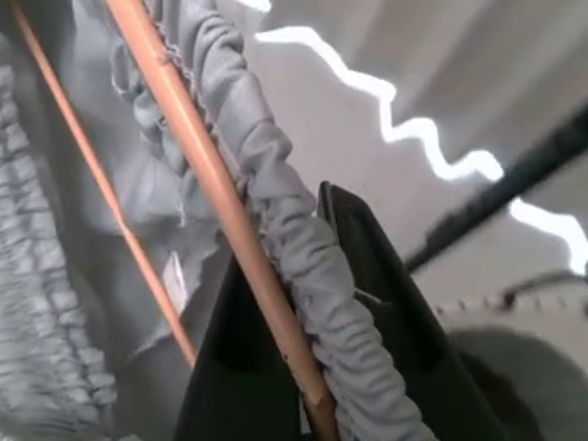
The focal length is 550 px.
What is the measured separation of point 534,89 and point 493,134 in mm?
160

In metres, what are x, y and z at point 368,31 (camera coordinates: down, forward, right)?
(-0.456, 1.332, 0.176)

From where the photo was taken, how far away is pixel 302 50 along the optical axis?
4.716ft

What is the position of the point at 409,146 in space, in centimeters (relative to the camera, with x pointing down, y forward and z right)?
(-18.5, 139.7, 28.5)

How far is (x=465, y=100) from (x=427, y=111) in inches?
4.01

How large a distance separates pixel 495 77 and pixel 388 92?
0.273m

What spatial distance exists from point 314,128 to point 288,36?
0.907 ft

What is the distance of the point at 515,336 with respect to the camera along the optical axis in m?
0.880

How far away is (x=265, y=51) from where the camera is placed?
4.611ft

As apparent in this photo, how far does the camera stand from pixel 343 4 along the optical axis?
132.6 centimetres

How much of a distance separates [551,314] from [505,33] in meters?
0.639

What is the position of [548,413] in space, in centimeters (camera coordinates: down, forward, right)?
(33.4, 97.5, 43.8)

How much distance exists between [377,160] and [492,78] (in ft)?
1.023

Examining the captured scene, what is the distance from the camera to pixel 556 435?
97.8 cm

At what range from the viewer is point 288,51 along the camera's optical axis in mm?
1424

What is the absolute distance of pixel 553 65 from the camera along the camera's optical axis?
1.137 metres

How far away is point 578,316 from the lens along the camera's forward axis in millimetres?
775

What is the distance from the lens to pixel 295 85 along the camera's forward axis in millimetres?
1382
